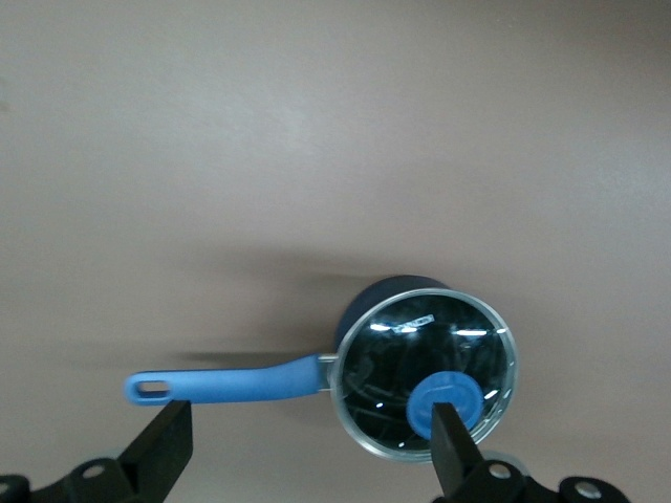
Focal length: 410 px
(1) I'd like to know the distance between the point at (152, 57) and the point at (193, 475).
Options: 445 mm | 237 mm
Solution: 445 mm
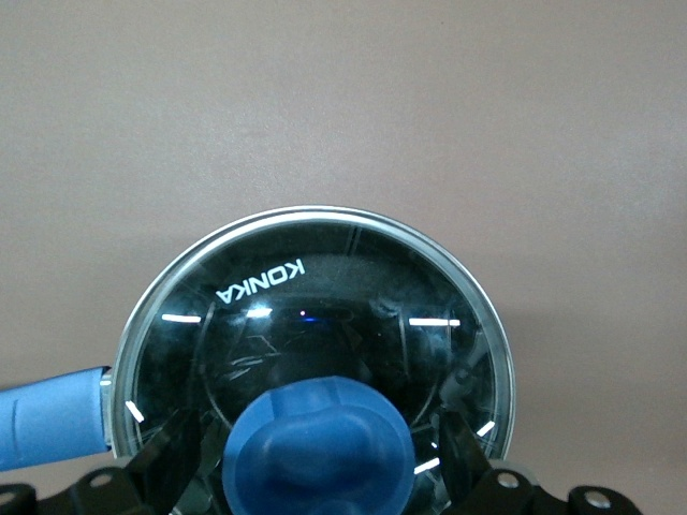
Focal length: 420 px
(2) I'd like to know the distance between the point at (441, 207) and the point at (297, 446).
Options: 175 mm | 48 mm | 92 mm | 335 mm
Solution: 175 mm
